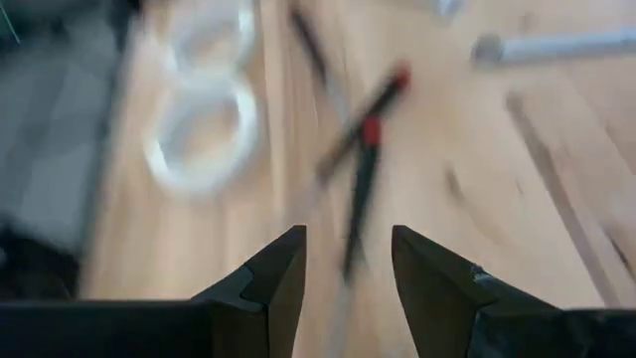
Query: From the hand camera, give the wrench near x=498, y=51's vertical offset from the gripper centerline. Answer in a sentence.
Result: The tool-frame vertical offset from the gripper line to the wrench near x=498, y=51 comes out to 63 mm up.
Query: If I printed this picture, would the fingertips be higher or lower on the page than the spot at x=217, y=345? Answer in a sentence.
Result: The fingertips are higher in the picture.
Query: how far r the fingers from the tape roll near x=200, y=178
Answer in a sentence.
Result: Measured from the fingertips, the tape roll near x=200, y=178 is 188 mm away.
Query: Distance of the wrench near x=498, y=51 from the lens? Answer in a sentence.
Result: From the viewpoint of this photo, the wrench near x=498, y=51 is 240 mm away.
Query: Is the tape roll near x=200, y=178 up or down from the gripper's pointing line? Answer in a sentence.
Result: For pointing at the tape roll near x=200, y=178, the required vertical shift in the end effector's frame is down.
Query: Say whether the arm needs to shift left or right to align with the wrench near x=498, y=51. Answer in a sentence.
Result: Relative to my fingers, the wrench near x=498, y=51 is on my right.
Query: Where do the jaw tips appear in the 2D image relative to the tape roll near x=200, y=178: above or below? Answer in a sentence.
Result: In the 2D image, the jaw tips are below the tape roll near x=200, y=178.
